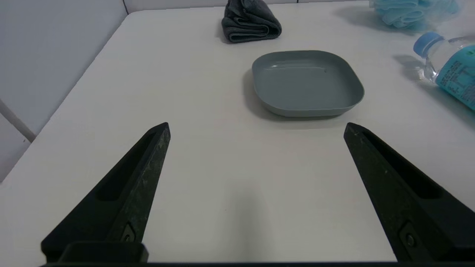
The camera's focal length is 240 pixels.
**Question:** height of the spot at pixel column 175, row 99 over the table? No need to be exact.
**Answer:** Around 0 cm.

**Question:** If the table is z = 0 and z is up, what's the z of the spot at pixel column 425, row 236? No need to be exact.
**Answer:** Around 13 cm.

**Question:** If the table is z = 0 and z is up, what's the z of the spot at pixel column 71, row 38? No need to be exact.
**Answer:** Around 5 cm.

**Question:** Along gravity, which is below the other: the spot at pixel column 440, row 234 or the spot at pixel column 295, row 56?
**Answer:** The spot at pixel column 295, row 56.

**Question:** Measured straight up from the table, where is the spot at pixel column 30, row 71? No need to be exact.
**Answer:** Around 5 cm.

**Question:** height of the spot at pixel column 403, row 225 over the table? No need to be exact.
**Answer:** Around 12 cm.

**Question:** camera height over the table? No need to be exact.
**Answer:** Around 20 cm.

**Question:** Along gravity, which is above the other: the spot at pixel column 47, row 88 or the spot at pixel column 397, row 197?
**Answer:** The spot at pixel column 397, row 197.

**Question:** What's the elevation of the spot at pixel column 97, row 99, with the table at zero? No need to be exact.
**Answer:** Around 0 cm.

